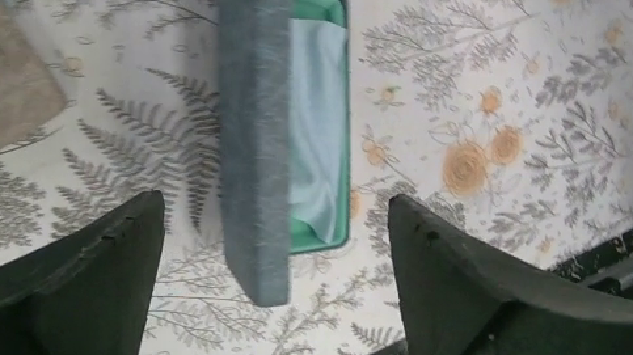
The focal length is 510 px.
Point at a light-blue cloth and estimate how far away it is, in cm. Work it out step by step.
Pixel: (317, 42)
Edge pixels: (318, 21), (318, 236)
Size in pixels = 236 - 21 = 215 px
Real size ≈ 13.0 cm
Distance from the camera = focal length · real size / size in pixels = 510 · 13.0 / 215 = 30.8 cm
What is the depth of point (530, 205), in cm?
40.6
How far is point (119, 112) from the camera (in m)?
0.285
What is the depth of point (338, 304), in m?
0.351
